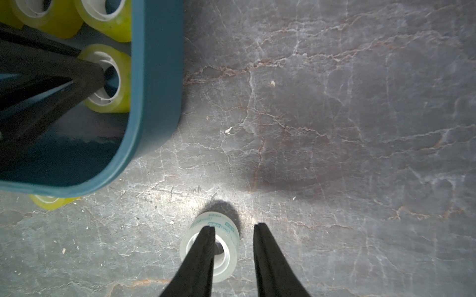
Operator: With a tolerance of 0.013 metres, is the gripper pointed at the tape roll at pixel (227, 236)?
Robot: No
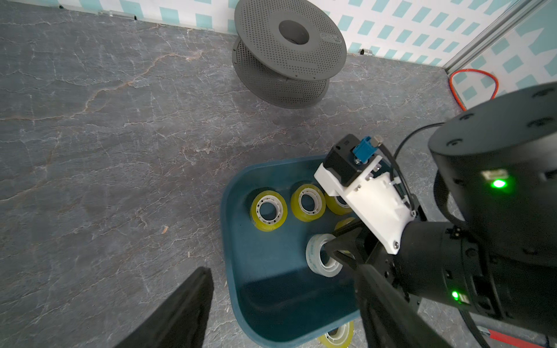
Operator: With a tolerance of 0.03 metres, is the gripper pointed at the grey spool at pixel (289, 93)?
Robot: No
